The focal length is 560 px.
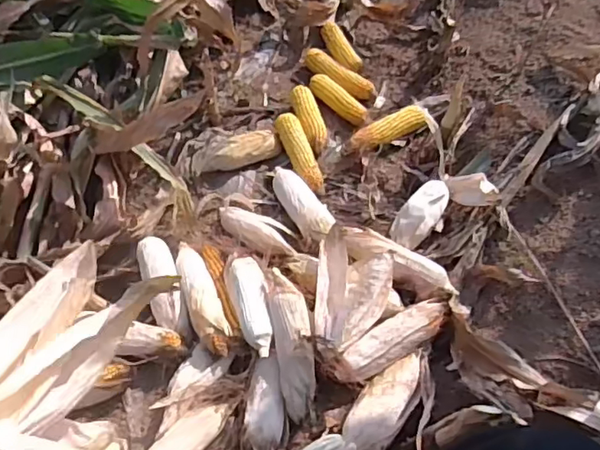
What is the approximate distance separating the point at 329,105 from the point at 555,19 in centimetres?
62.4

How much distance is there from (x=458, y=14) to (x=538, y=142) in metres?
0.62

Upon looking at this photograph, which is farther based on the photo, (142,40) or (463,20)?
(463,20)

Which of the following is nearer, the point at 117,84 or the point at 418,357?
the point at 418,357

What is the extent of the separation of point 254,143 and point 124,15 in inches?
14.88

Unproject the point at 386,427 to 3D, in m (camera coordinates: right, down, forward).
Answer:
(0.133, 0.312, 0.869)

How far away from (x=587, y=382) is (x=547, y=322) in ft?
0.39

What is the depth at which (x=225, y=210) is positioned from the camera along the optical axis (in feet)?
3.79

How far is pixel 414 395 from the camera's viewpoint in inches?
36.20

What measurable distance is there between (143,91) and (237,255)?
0.47m

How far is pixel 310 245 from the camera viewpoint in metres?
1.09

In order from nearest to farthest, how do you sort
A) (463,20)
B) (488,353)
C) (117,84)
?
1. (488,353)
2. (117,84)
3. (463,20)

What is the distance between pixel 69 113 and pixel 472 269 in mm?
903

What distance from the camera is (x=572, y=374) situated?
0.90 metres

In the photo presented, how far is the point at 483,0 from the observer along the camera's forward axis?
5.299 feet

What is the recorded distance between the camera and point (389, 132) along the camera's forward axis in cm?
126.7

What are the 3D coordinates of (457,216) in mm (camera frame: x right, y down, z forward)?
(331, -17, 1185)

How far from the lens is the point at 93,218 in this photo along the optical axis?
1083mm

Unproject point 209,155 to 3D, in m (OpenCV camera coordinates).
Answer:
(-0.204, -0.156, 1.266)

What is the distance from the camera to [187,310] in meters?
1.01

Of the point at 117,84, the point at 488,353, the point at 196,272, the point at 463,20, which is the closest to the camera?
the point at 488,353

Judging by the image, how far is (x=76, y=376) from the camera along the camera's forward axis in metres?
0.48

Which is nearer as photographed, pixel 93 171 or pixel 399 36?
pixel 93 171
